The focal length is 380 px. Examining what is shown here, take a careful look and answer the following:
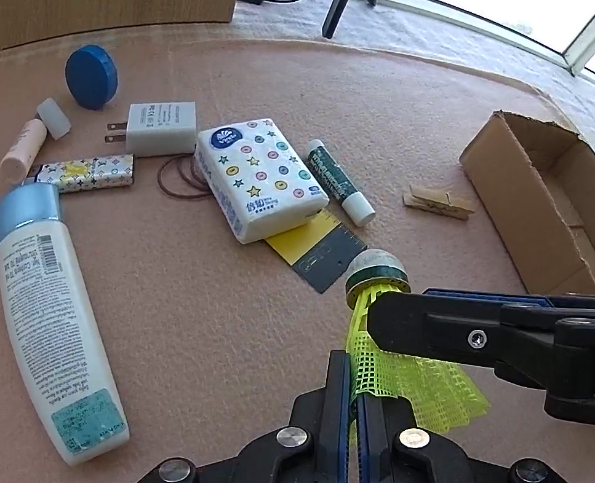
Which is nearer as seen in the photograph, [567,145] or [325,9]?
[567,145]

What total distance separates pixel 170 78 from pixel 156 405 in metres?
0.251

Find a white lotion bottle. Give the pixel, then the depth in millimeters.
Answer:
(48, 329), 141 millimeters

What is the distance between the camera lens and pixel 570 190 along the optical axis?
0.350 metres

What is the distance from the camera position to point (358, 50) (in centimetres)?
39.1

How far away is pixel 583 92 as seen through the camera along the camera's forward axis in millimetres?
717

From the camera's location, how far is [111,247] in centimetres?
19.7

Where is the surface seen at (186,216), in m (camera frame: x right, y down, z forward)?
(-0.067, -0.015, 0.221)

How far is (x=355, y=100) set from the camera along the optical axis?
333mm

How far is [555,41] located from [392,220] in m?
0.939

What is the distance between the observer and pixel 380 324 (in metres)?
0.115

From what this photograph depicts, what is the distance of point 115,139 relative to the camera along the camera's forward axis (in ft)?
0.741

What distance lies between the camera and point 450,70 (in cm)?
44.4

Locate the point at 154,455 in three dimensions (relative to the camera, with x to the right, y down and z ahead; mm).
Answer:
(-70, 97, 147)

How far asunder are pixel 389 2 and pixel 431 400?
0.624 metres

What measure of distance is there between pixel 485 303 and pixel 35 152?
255 mm

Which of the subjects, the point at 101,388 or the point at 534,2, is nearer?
the point at 101,388

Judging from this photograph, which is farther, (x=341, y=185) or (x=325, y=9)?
(x=325, y=9)
